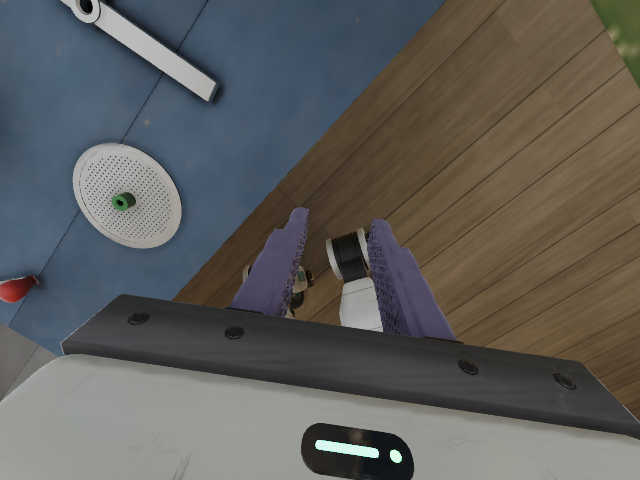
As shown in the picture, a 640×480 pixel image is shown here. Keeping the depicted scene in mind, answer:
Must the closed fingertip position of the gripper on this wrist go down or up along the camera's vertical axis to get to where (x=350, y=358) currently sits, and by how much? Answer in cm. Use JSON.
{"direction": "down", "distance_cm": 3.6}

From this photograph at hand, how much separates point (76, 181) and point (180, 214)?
0.120m

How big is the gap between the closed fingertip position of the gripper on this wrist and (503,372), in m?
0.146

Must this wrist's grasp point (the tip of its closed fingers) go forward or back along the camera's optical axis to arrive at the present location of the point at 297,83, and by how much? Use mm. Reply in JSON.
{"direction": "forward", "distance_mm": 65}

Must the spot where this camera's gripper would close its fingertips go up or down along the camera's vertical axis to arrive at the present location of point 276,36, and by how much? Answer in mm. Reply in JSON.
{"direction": "up", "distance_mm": 176}

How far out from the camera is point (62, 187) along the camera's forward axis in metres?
0.331

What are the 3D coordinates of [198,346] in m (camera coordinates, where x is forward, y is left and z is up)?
(0.066, 0.028, -0.024)

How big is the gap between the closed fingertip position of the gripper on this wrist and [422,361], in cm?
14.3

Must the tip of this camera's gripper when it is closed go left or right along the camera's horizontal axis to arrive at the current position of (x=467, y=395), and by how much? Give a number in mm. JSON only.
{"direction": "right", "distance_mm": 19}

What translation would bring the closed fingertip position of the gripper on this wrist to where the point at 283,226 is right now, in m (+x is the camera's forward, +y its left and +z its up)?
(0.996, 0.167, 0.049)

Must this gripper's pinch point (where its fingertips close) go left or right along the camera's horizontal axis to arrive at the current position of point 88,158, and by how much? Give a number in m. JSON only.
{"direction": "left", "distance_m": 0.267}

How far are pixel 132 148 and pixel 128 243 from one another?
0.390 ft

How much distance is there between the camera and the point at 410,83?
961 mm

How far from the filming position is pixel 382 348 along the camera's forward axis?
7.3cm

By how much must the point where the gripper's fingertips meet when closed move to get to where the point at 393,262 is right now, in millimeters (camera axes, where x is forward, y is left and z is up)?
(-65, -23, -19)

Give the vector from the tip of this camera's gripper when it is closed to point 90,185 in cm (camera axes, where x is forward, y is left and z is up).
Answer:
(11.9, 27.6, 5.4)

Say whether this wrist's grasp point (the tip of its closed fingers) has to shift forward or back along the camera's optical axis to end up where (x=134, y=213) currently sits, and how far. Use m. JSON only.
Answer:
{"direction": "forward", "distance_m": 0.130}

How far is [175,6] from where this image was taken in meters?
0.254

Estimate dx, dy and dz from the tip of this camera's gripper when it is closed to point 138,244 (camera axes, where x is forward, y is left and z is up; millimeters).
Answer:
(146, 238, -14)

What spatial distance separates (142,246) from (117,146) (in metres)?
0.119
